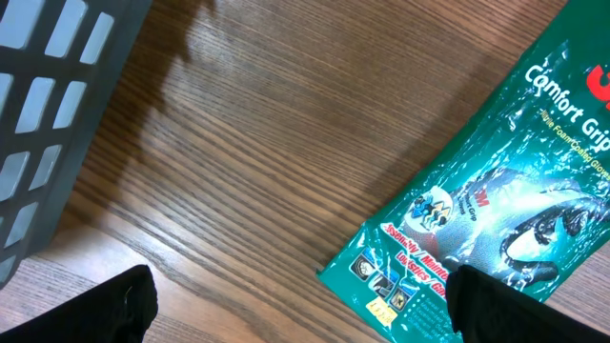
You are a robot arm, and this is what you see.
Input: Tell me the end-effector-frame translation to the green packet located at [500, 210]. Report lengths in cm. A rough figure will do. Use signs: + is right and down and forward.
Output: (+13, +4, +10)
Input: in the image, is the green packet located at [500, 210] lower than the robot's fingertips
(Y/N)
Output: N
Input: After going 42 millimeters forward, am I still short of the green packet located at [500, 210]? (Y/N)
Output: Y
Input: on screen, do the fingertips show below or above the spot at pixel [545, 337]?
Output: above
